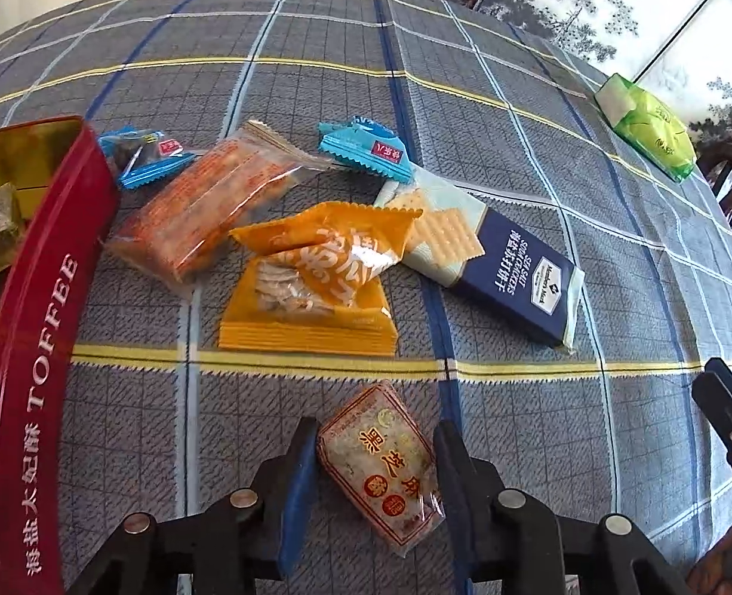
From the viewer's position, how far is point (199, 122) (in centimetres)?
18.2

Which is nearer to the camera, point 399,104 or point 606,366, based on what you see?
point 606,366

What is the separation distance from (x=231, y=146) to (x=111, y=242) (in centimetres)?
7.0

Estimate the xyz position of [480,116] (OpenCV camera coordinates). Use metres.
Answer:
(0.084, -0.138, 0.244)

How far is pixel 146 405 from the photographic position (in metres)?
0.116

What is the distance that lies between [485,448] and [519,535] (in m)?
0.084

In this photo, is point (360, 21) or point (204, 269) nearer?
point (204, 269)

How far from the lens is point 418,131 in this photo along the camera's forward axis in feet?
0.691

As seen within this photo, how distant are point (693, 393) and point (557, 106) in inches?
11.62

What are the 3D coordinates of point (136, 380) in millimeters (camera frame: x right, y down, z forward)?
(-88, 29, 119)

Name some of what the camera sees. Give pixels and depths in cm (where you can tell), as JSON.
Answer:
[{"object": "tabletop", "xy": [531, 169], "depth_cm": 22.7}, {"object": "red toffee tin", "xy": [33, 349]}, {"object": "small sesame cake packet", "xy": [380, 471], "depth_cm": 10.2}]

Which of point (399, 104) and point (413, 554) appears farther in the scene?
point (399, 104)

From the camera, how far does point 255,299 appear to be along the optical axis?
12.7cm

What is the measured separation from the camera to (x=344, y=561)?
4.24 inches

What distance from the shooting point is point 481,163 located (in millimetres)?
216

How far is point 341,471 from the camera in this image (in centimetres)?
10.1

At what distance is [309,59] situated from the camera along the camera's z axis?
23.0 cm

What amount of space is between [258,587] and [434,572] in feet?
0.223
